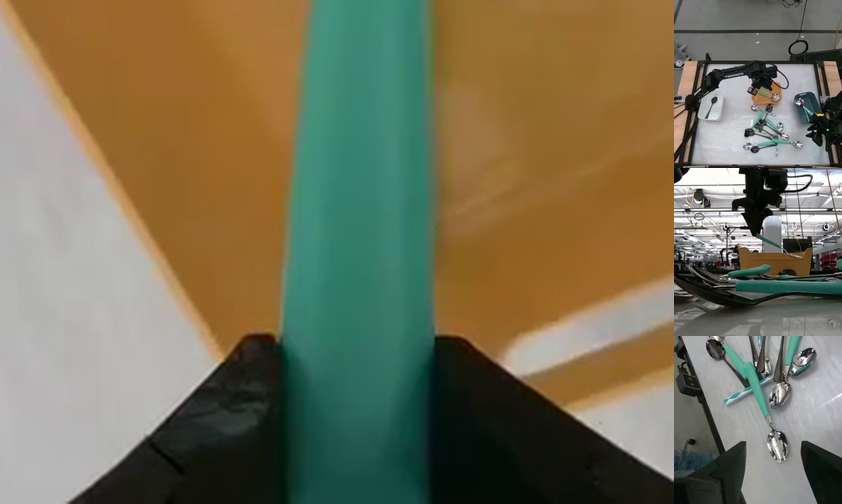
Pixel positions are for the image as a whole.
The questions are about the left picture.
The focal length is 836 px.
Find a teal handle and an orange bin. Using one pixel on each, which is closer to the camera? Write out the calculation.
Teal handle: pixel (364, 207), depth ~ 10.1 cm
Orange bin: pixel (608, 101), depth ~ 21.0 cm
Compare the depths: 10.1 < 21.0
Closer: teal handle
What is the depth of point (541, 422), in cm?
7.8
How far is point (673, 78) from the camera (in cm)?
20.6
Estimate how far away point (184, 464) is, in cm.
7.0
